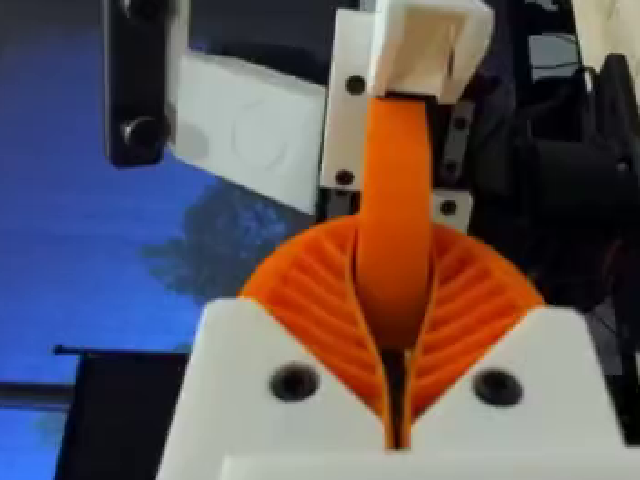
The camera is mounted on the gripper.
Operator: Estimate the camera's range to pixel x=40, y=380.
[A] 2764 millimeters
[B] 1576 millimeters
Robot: B
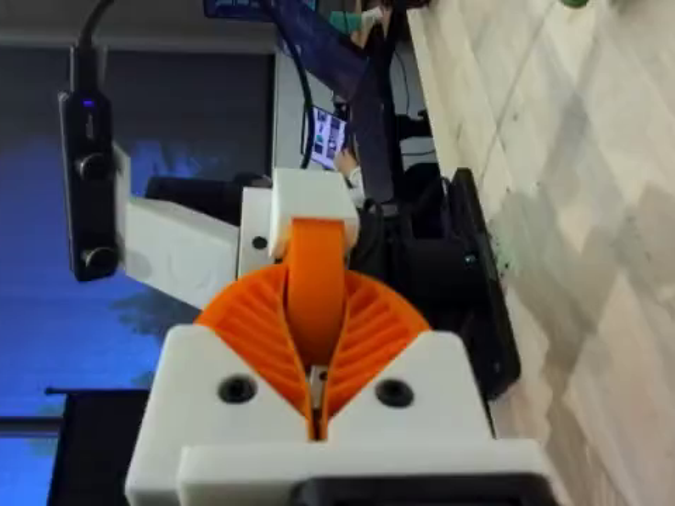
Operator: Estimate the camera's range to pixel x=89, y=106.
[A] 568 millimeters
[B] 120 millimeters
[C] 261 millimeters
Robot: C
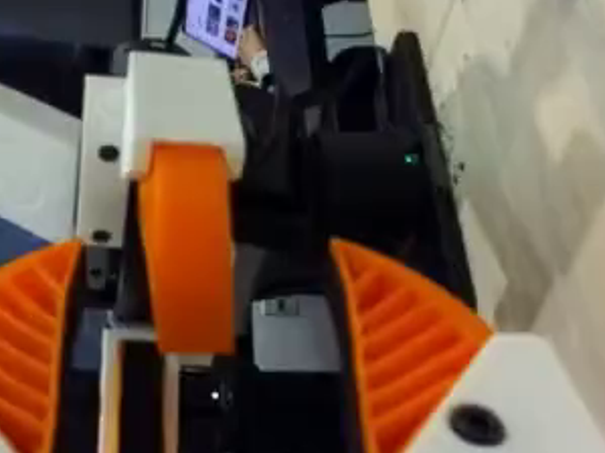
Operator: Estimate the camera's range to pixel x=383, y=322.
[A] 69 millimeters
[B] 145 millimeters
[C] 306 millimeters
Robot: B
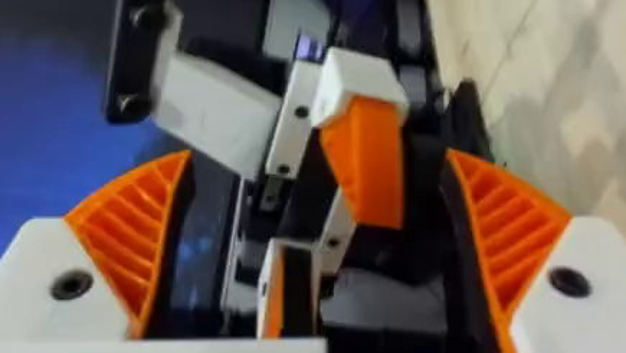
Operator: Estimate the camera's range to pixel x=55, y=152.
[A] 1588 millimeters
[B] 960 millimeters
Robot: A
